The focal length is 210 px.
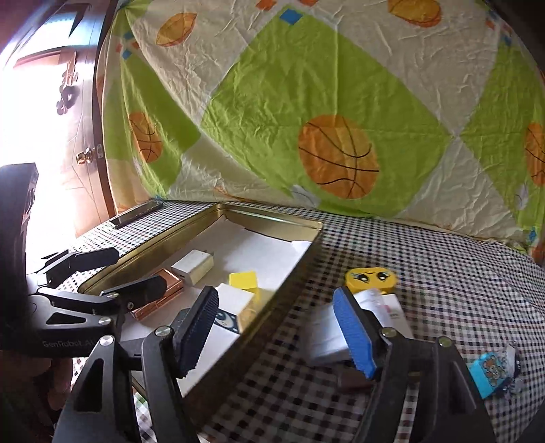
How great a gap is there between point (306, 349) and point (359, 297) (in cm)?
6.4

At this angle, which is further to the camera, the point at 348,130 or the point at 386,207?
the point at 386,207

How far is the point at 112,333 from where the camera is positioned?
2.70 inches

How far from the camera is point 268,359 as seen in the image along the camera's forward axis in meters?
0.164

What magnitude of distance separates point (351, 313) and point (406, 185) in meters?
0.349

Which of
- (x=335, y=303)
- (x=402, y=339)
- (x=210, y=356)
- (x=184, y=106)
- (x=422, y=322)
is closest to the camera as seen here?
(x=402, y=339)

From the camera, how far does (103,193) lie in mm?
591

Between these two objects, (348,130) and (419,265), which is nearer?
(419,265)

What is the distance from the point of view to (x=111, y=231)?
15.83 inches

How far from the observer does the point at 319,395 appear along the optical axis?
129 mm

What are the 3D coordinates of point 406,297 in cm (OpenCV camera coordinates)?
(16.5, 7.9, 21.7)

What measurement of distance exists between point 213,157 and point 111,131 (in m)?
0.430

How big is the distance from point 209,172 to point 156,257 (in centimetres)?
28.2

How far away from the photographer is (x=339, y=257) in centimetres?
30.4

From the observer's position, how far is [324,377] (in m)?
0.144

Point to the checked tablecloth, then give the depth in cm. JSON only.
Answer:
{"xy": [443, 266], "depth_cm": 26.0}

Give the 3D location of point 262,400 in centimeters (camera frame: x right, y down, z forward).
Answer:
(-1.0, 13.1, 12.7)

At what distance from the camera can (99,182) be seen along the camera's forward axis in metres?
0.574
